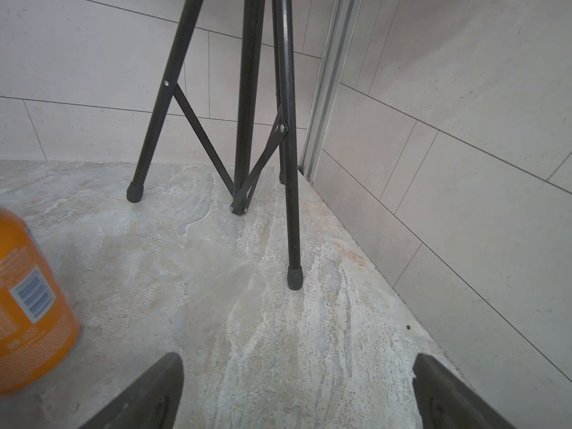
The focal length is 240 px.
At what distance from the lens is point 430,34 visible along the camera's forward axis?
299 mm

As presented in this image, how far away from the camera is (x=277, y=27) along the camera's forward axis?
7.92 inches

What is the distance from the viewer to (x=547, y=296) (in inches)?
7.85

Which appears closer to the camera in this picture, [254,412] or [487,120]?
[254,412]

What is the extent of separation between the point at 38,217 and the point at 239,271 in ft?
0.80

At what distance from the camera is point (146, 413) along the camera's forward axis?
0.07 metres

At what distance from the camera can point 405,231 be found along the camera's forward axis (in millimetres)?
339

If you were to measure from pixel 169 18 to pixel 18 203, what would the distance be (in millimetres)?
304

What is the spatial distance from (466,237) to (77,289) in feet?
1.32

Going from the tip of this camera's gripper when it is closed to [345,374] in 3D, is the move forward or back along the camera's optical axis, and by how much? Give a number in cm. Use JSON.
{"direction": "forward", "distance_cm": 11.6}

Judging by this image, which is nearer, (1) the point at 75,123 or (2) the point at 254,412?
(2) the point at 254,412

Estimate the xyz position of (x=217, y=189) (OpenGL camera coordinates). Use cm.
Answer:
(-11.3, 3.8, -41.0)

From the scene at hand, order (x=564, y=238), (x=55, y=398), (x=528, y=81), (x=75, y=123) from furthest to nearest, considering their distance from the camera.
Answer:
1. (x=75, y=123)
2. (x=528, y=81)
3. (x=564, y=238)
4. (x=55, y=398)

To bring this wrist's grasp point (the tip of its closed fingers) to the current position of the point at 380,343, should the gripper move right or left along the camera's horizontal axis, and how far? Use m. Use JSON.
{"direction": "right", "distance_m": 0.092}

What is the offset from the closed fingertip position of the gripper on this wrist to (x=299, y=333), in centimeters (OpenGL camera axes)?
(0.8, -5.4, -14.1)

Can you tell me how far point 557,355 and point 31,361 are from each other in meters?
0.40

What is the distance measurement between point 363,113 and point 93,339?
44.1 cm

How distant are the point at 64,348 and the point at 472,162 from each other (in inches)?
15.75

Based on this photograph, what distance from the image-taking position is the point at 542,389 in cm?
19.7

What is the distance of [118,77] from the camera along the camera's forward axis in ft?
1.26

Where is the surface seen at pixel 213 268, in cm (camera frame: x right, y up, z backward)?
(-8.3, -5.8, -27.8)

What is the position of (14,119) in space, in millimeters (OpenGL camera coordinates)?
(-373, 122, -358)

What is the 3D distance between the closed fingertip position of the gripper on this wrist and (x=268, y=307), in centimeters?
16.4

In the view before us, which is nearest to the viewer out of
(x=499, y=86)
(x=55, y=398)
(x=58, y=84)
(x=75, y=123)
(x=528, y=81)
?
(x=55, y=398)

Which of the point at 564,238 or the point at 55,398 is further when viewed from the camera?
the point at 564,238

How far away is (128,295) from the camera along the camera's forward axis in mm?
236

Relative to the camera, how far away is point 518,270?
218 millimetres
